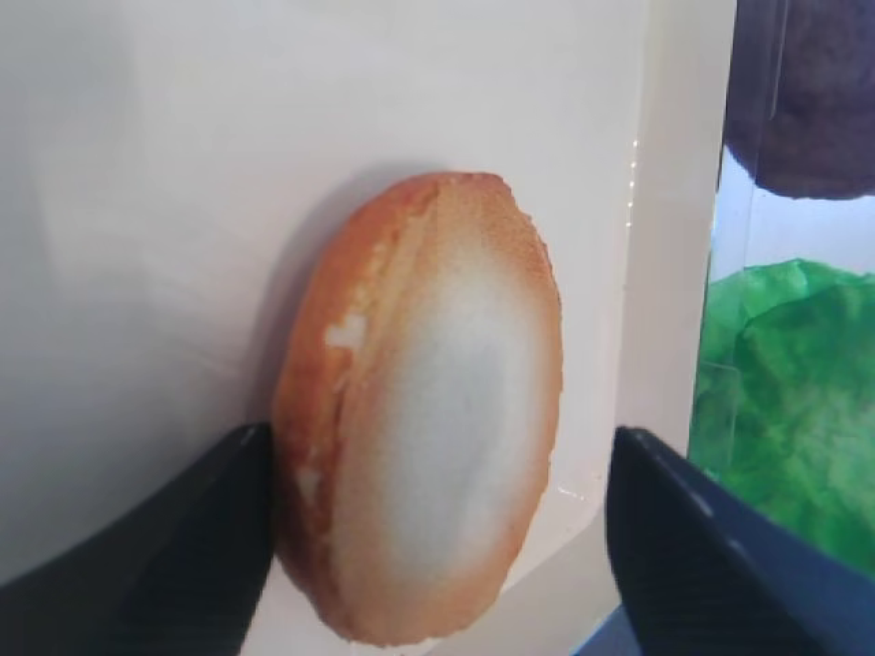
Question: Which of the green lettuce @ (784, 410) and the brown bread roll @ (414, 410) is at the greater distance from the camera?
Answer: The green lettuce

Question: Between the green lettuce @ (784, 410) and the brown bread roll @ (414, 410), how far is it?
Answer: 19.2 centimetres

